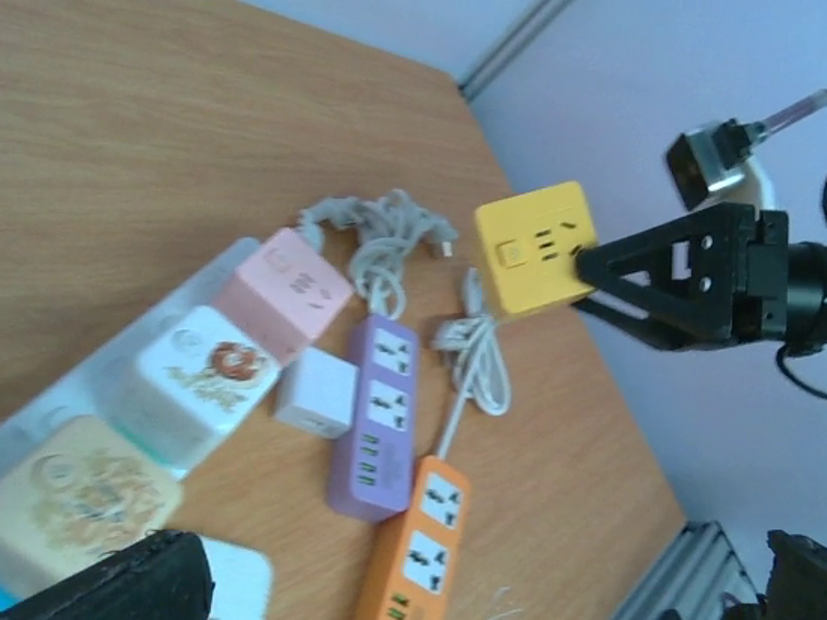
Q: To pass between the purple power strip at <369, 482> and the white power strip at <76, 395> without going around either, which side of the purple power strip at <369, 482> should the fingers skim past, right or left? Format: JSON
A: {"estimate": "left"}
Q: Poking the white power strip at <76, 395> so it drifts away from the small white adapter at <317, 390>: left or right side, as the camera sees it? Format: JSON
A: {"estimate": "right"}
